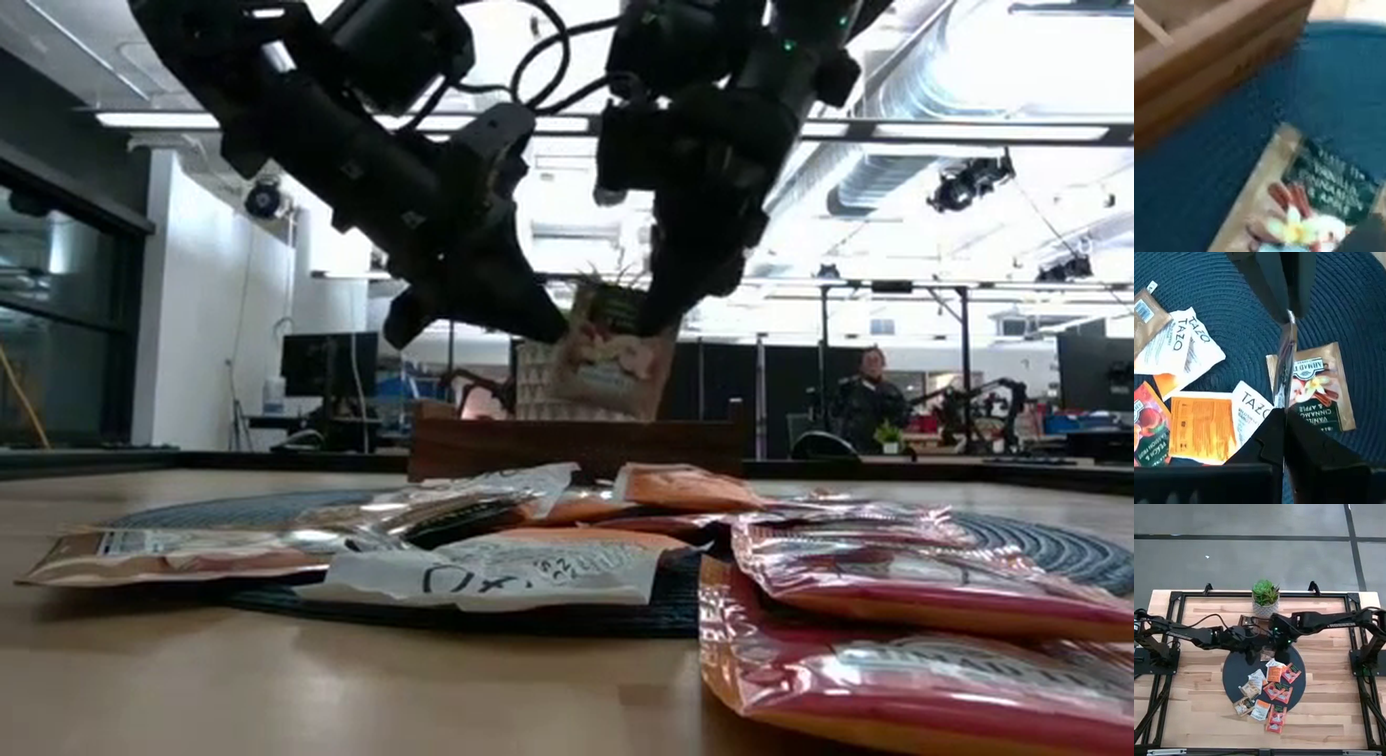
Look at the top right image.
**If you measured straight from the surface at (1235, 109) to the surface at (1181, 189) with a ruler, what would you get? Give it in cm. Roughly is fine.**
5 cm.

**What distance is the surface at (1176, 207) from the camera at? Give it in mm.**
198 mm.

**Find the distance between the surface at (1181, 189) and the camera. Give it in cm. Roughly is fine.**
20 cm.

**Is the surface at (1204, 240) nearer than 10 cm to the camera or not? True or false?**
False.

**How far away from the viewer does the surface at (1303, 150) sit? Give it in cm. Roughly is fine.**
22 cm.

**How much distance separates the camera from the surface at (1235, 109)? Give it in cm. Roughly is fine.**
23 cm.

